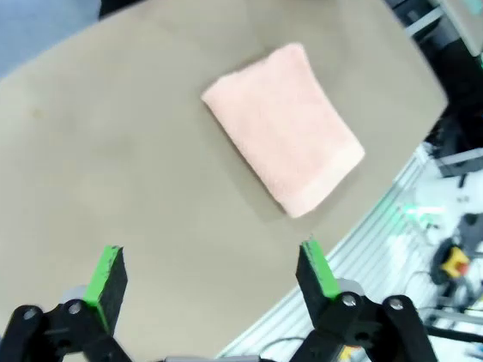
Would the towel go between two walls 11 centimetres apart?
No

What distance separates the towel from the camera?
I'd estimate 50.1 centimetres.

